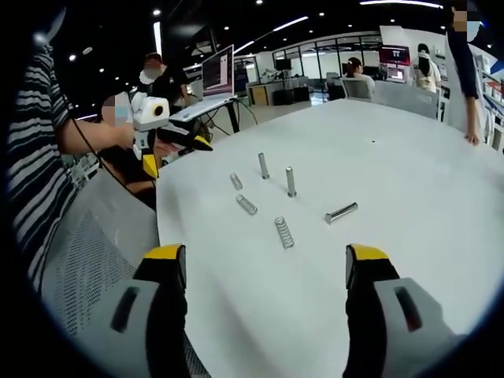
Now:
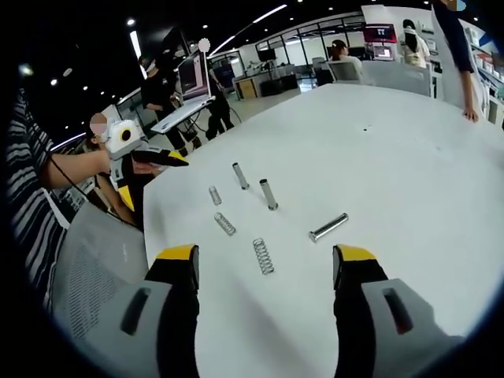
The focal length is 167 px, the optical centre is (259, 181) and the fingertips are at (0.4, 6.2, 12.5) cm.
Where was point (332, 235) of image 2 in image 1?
[344, 219]
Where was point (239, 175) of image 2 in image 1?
[262, 164]
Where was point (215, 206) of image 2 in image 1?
[236, 191]
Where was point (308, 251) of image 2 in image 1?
[323, 231]
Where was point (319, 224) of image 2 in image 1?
[333, 210]
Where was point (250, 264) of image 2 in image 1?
[272, 240]
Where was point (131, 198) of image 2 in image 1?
[156, 167]
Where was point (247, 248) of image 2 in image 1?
[268, 226]
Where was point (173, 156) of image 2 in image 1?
[199, 139]
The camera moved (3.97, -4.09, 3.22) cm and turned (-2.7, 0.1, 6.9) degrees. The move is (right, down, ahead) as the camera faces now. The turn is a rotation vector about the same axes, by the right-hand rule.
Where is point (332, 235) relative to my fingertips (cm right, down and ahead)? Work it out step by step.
Same point in image 1: (344, 219)
Lens distortion: large, but it mostly cancels out here
Without the rotation = (344, 219) rotated by (2.7, -0.1, -6.9) degrees = (346, 200)
Disparity in y = 200 - 235 = -35 px
Pixels from centre = 200 - 181 = 19 px
Depth = (focal length * move down - pixels from centre * move ahead) / disparity = (167 * (-4.09) - 19 * 3.22) / (-35) = (-683.03 - 61.18) / (-35) = -744.21 / (-35) = 21.3 cm
Right of the camera ~ 10.3 cm
Down from the camera ~ 7.7 cm
Offset = (right, down, depth) - fingertips = (10.3, 7.7, 21.3) - (0.4, 6.2, 12.5) = (9.9, 1.5, 8.8) cm
Between the fingers? no
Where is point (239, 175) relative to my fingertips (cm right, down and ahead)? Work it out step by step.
Same point in image 1: (262, 164)
Lens distortion: small
Without the rotation = (262, 164) rotated by (2.7, -0.1, -6.9) degrees = (259, 156)
Disparity in x = 259 - 239 = 20 px
Pixels from centre = 259 - 259 = 0 px
Depth = (focal length * move right - pixels from centre * move ahead) / disparity = (167 * 3.97 - 0 * 3.22) / 20 = (662.99 - 0) / 20 = 662.99 / 20 = 33.1 cm
Right of the camera = (x - centre x) * depth / focal length = (239 - 259) * 33.1 / 167 = -4.0 cm
Down from the camera = (y - centre y) * depth / focal length = (175 - 181) * 33.1 / 167 = -1.2 cm
Offset = (right, down, depth) - fingertips = (-4.0, -1.2, 33.1) - (0.4, 6.2, 12.5) = (-4.4, -7.4, 20.6) cm
Between the fingers? no
